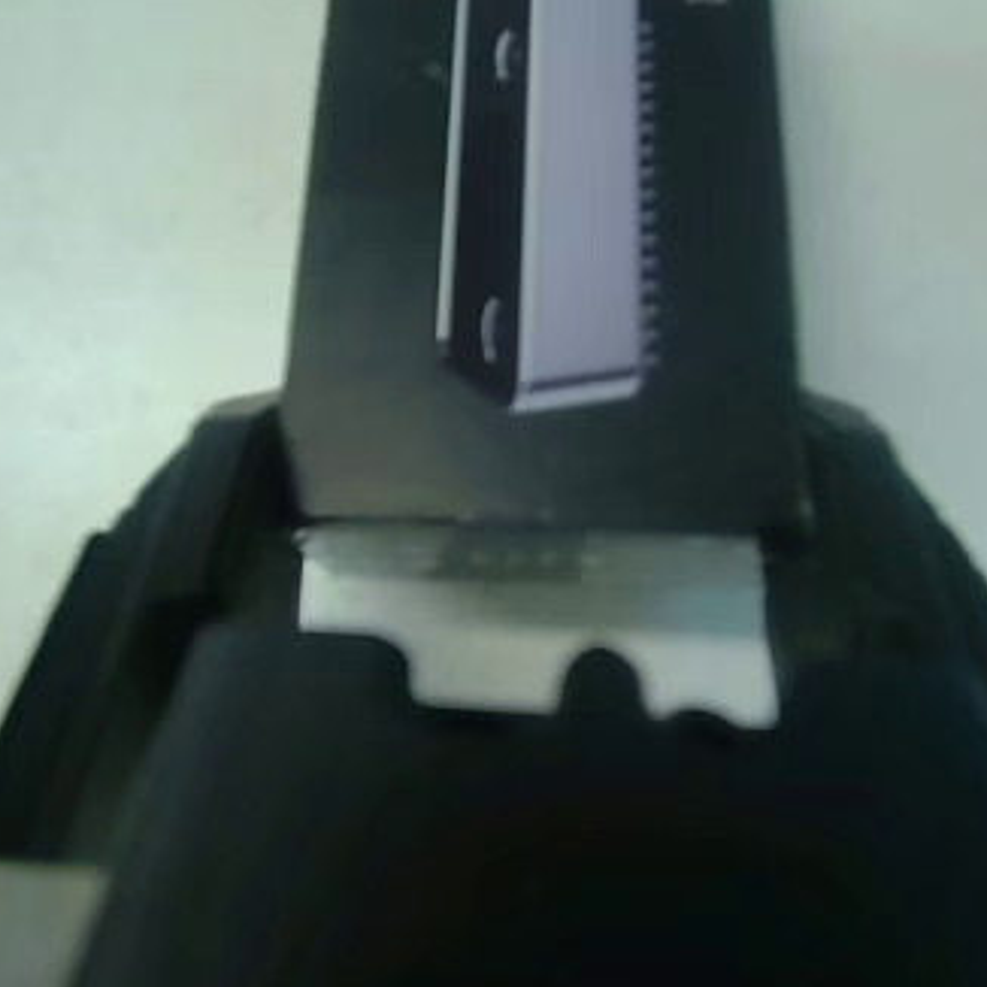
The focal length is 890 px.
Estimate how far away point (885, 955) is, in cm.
4.3
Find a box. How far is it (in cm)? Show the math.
Position in the image: (543, 340)
Edges: (313, 142), (779, 142)
Size in pixels = 779 − 313 = 466 px
Real size ≈ 5.4 cm
Distance = focal length × real size / size in pixels = 890 × 5.4 / 466 = 10.3 cm
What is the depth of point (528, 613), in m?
0.119
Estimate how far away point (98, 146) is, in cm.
13.5
